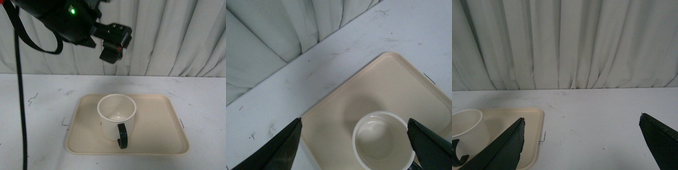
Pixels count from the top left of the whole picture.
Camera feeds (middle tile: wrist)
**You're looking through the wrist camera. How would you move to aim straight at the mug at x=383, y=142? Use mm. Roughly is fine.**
Right: 79 millimetres / down: 163 millimetres.

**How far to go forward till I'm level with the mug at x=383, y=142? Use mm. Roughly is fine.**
108 millimetres.

